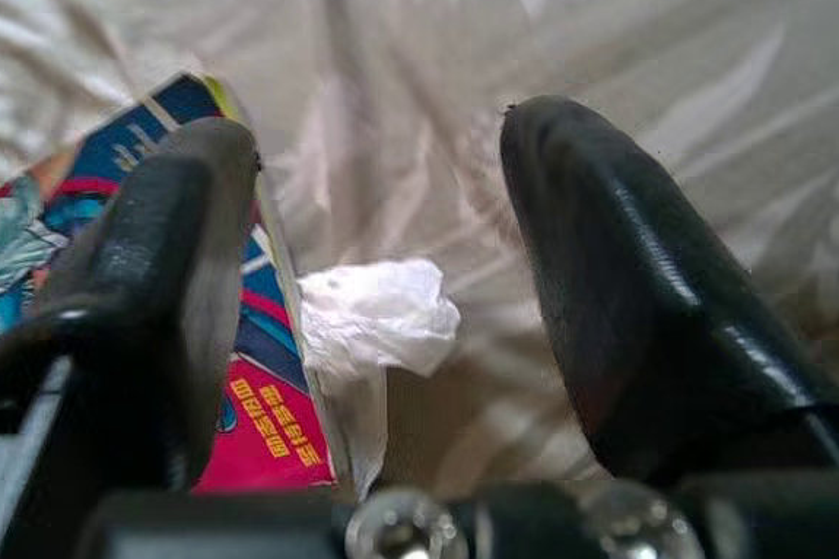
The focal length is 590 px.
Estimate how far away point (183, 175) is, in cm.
6.8
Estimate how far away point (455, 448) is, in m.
0.196
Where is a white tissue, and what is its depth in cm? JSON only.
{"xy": [375, 317], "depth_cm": 18.5}
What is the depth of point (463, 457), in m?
0.197
